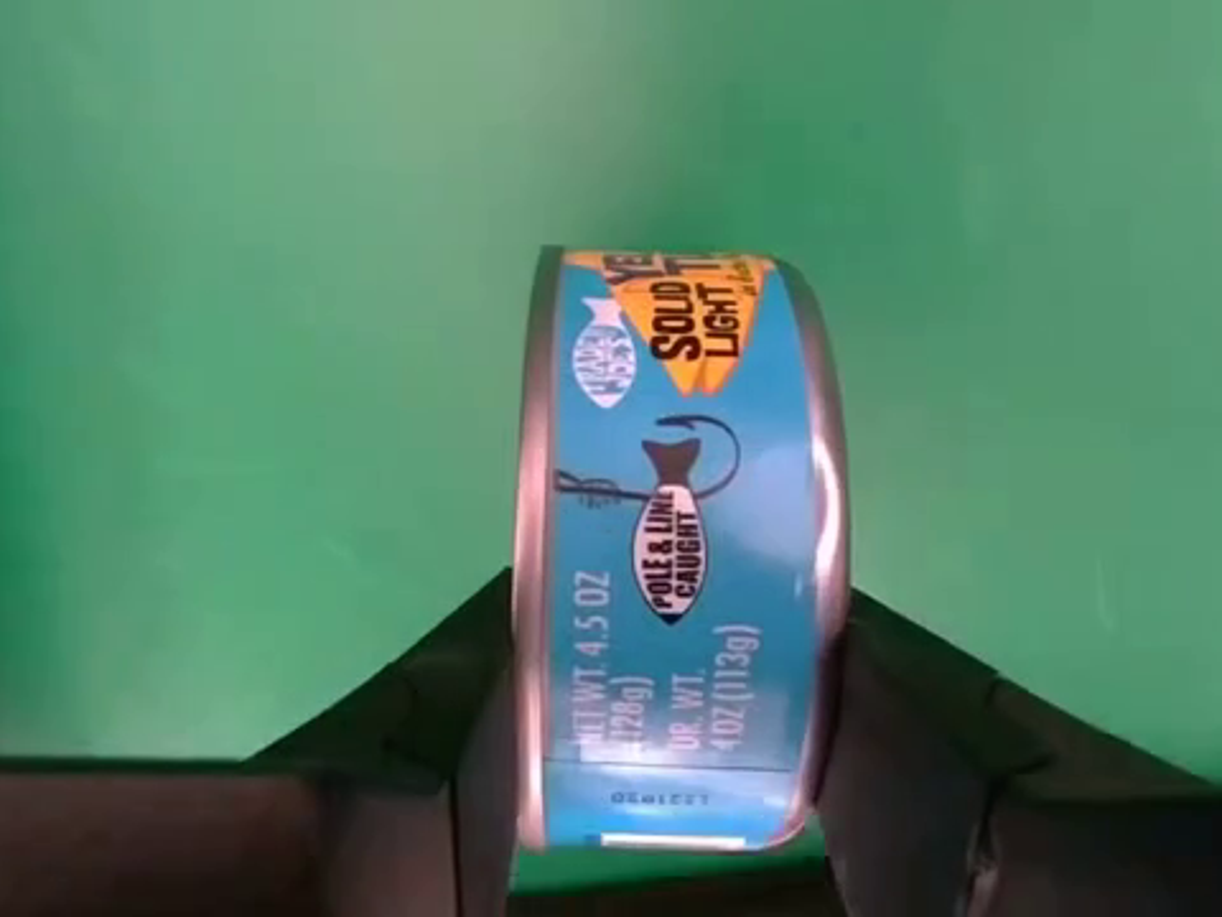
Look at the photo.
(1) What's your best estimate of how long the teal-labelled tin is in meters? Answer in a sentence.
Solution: It's 0.067 metres long.
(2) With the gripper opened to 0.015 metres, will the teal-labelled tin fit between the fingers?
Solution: no
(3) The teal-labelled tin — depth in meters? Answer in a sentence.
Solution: The depth is 0.081 metres.
